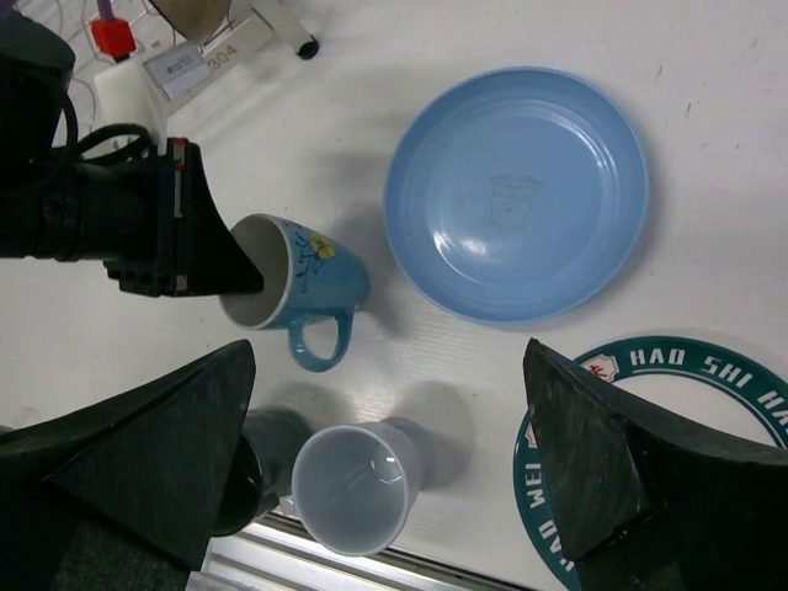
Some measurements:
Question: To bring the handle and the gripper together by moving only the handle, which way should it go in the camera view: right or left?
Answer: right

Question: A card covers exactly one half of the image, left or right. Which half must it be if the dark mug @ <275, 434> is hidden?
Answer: left

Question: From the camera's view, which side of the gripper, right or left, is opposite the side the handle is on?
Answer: right

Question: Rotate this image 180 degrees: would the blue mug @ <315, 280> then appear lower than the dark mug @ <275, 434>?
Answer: yes

